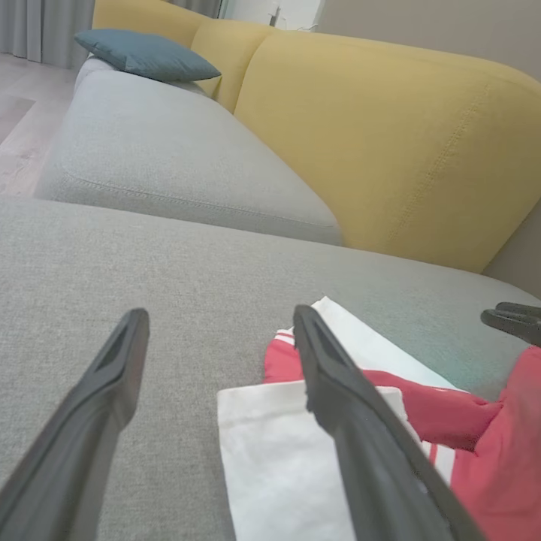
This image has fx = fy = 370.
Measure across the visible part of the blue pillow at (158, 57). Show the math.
Real size ≈ 66.1 cm
Endpoints: (75, 36), (220, 74)
Apparent size = √((220 - 75)² + (74 - 36)²) = 150 px
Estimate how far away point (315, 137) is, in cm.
94.4
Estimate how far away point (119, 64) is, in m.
1.438
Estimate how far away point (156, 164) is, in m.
0.622
